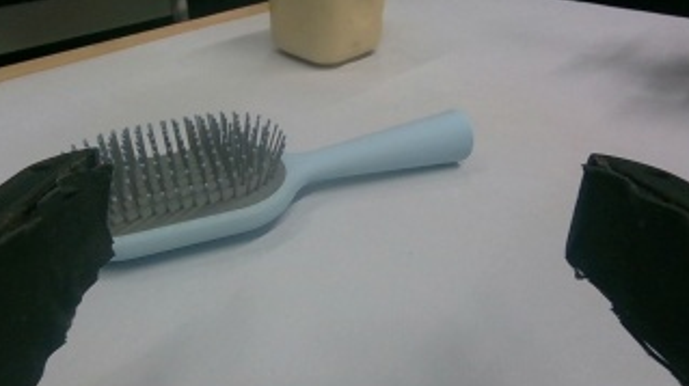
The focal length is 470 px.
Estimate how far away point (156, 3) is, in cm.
188.4
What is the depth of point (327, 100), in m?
0.35
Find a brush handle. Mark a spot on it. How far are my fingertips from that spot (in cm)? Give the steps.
Where the fingertips would meet: pixel (336, 178), depth ≈ 11.2 cm
Brush handle: pixel (433, 141), depth ≈ 26.1 cm
Ahead = object depth − fingertip depth = 26.1 − 11.2 = 14.9 cm
Right of the fingertips ≈ 6.8 cm
Down from the fingertips ≈ -1.2 cm
Distance = √(ahead² + right² + down²) = √(14.9² + 6.8² + (-1.2)²) = 16.4 cm
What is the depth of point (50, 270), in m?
0.07
